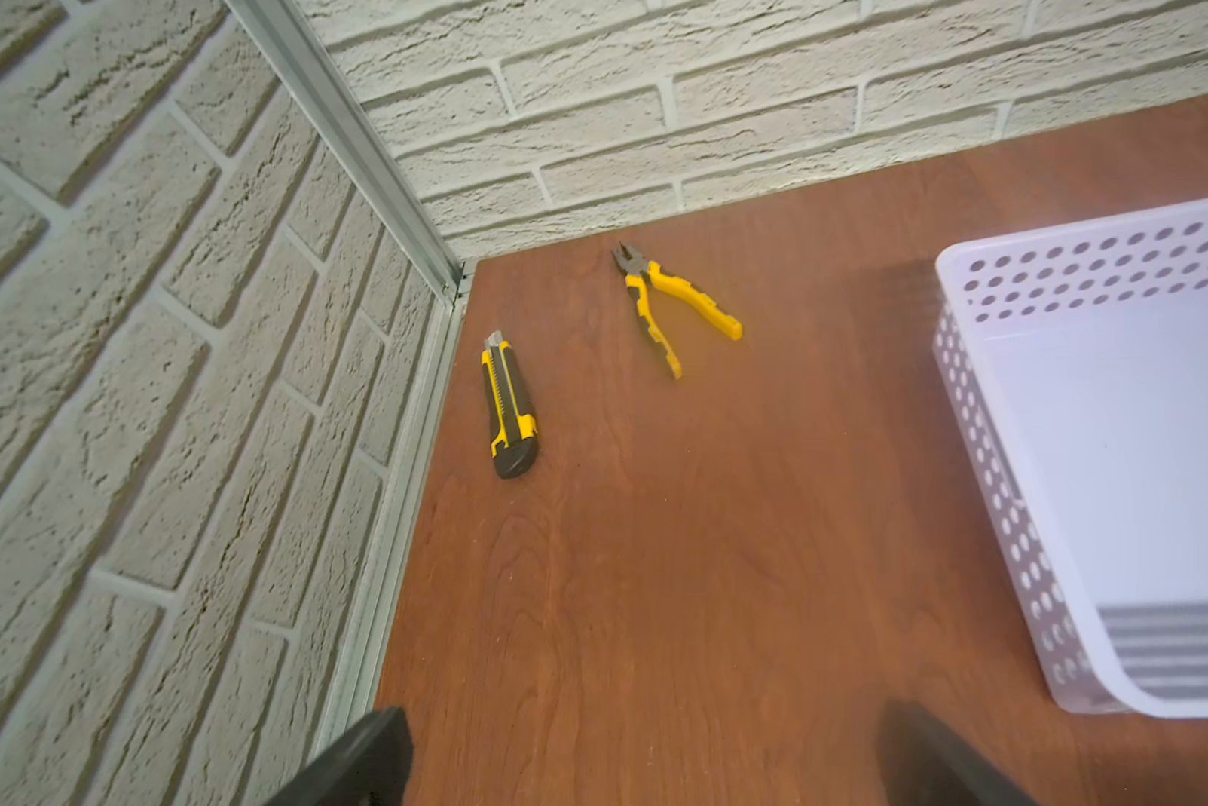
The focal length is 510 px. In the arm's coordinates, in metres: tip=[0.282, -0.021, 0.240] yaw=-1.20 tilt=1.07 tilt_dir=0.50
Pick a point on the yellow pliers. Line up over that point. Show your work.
Yellow pliers: at (640, 273)
Where the gripper would land: (746, 768)
Gap right in the image ≈ -0.057 m
Gap up in the image ≈ 0.385 m
Image right, in the arm's axes = (cos(yaw), sin(yaw)) = (cos(-1.20), sin(-1.20)) = (0.362, -0.932)
Image up, in the arm's axes = (-sin(yaw), cos(yaw)) = (0.932, 0.362)
Move = gap right × image right + gap up × image up = -0.057 × (0.362, -0.932) + 0.385 × (0.932, 0.362) = (0.338, 0.192) m
Goal = tip + move = (0.282, -0.021) + (0.338, 0.192) = (0.620, 0.171) m
Length of the move = √(0.338² + 0.192²) = 0.389 m
Lined up before the move (within 0.02 m)? 0.389 ≥ 0.02, so no
